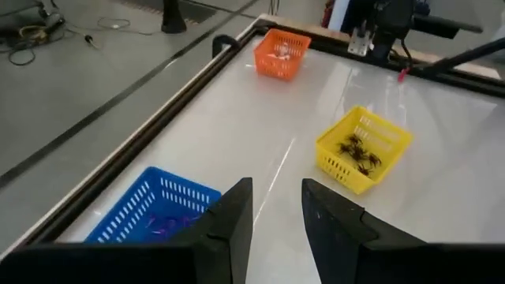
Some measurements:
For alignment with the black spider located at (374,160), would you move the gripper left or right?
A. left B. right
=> B
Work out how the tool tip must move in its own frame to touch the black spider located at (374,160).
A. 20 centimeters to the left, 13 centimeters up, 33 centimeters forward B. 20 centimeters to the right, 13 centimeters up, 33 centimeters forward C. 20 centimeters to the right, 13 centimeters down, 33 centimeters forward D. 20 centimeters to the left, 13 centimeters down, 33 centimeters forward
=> C
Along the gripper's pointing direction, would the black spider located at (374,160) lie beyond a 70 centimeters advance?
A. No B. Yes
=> A
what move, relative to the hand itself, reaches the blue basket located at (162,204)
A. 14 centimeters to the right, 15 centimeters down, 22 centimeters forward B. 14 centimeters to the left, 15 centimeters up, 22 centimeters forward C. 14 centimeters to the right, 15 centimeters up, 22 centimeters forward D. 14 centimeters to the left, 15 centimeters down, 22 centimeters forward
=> D
